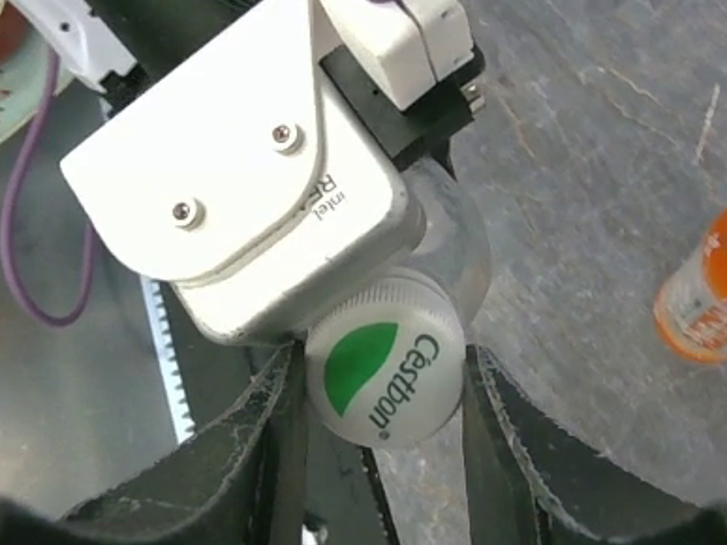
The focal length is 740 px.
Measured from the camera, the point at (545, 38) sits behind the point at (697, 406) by 89 millimetres.
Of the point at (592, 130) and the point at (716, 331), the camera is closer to the point at (716, 331).
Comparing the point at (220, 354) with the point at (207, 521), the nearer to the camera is the point at (207, 521).
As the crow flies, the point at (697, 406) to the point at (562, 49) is 288 millimetres.
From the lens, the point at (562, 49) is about 569 millimetres away.
